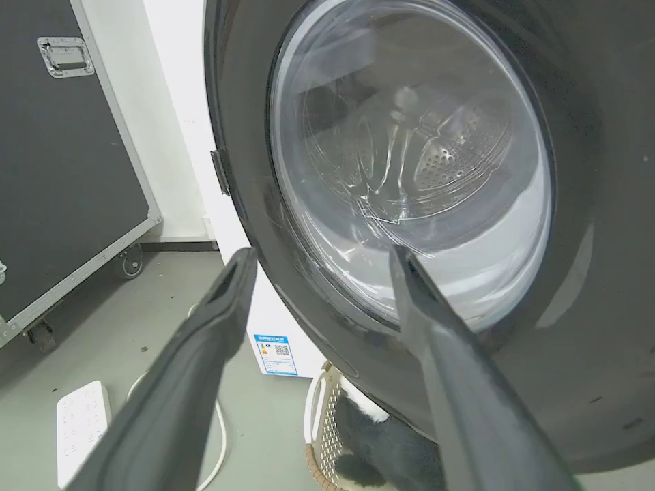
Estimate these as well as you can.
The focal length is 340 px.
* **the spot at 26,369/the spot at 272,436 farther from lens:** the spot at 26,369
* **farther from camera (the spot at 44,158 vs the spot at 168,138):** the spot at 168,138
* **the flight case near 14,156 observed depth:** 77 centimetres
* **distance between the spot at 44,158 and the spot at 168,138:** 35 centimetres
